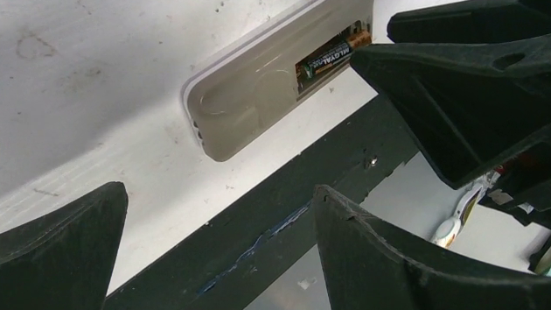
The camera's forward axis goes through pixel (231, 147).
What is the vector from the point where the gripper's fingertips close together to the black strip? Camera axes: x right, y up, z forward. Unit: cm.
(4.7, -4.4, 16.1)

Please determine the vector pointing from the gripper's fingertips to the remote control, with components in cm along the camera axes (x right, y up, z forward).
(1.8, 4.3, 3.9)

